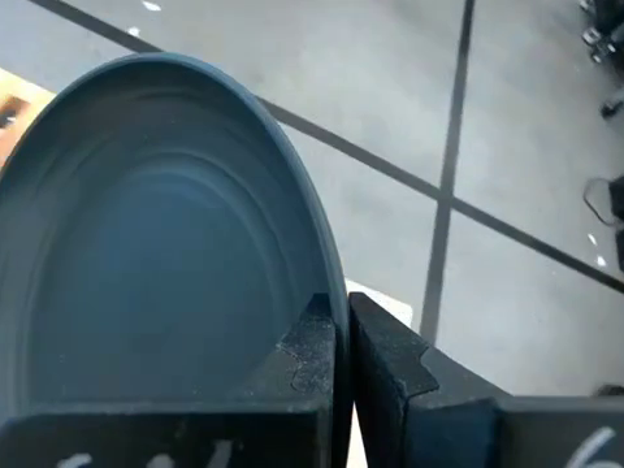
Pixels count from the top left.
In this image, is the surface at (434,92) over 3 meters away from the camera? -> No.
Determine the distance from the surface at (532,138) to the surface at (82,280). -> 2.430 meters.
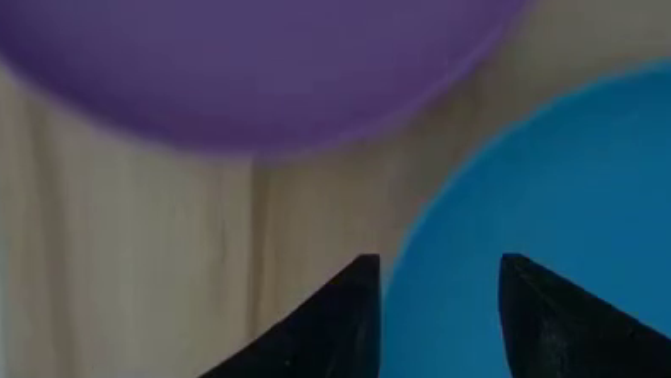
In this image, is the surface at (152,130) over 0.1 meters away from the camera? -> Yes.
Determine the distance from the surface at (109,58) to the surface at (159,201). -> 0.050 meters.
